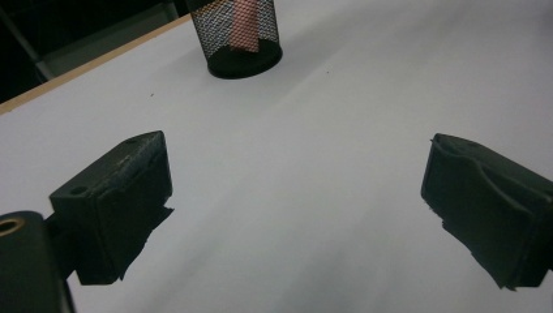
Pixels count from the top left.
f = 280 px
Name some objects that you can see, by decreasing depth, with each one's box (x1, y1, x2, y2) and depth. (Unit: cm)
1. black mesh pen holder: [187, 0, 282, 78], 27.7 cm
2. pink object: [230, 0, 260, 52], 27.4 cm

